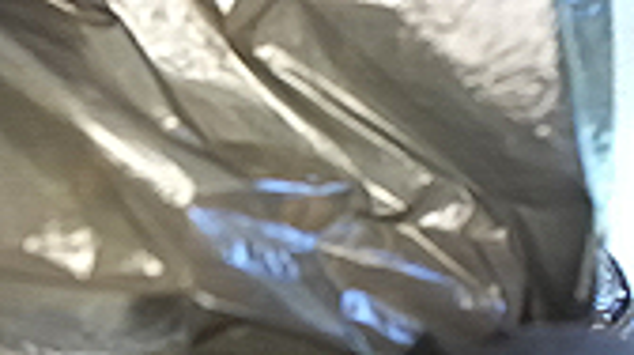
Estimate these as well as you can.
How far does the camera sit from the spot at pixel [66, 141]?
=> 10.6 cm
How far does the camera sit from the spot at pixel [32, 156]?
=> 10.1 cm
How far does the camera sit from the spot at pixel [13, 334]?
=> 9.7 cm
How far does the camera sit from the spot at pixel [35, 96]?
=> 10.5 cm
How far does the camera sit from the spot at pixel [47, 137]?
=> 10.4 cm
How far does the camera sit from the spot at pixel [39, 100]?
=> 10.5 cm
